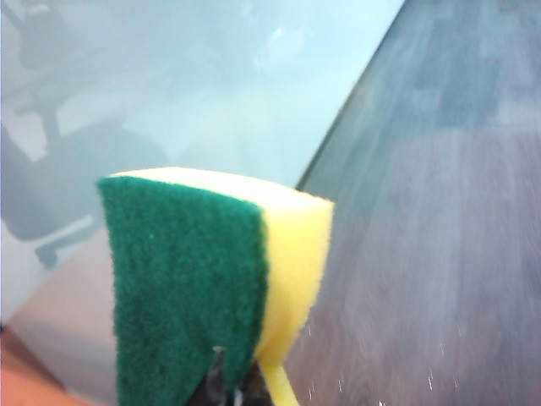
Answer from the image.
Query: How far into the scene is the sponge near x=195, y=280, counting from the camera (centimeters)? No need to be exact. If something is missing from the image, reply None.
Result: 10 cm.
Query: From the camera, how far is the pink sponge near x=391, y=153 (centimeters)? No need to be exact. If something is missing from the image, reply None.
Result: None
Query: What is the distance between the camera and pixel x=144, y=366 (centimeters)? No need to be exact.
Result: 12 cm.
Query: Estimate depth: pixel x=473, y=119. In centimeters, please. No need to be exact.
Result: 194 cm.
